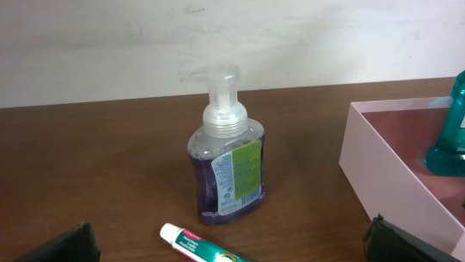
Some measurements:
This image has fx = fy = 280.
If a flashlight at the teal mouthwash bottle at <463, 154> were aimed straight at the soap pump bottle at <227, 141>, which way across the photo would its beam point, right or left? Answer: left
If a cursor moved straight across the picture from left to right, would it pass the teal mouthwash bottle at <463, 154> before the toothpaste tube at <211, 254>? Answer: no
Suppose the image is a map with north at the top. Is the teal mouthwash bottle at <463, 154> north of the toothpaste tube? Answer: yes
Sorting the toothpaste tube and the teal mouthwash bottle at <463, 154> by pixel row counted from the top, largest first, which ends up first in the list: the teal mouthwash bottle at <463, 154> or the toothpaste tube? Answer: the toothpaste tube
